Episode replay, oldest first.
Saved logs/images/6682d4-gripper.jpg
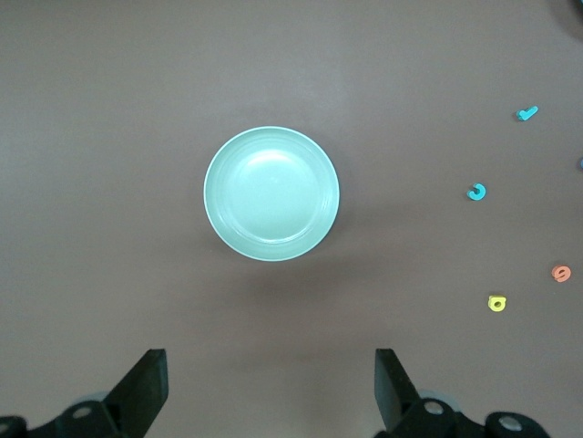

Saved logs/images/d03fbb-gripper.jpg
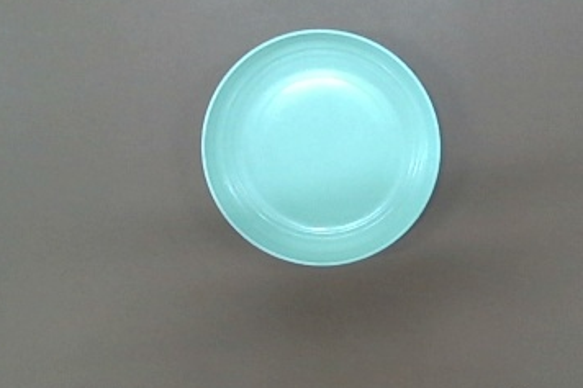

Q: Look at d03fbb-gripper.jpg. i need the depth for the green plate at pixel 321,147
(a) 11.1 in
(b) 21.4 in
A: (b) 21.4 in
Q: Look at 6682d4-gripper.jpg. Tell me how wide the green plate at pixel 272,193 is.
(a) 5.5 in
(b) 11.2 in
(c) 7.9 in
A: (c) 7.9 in
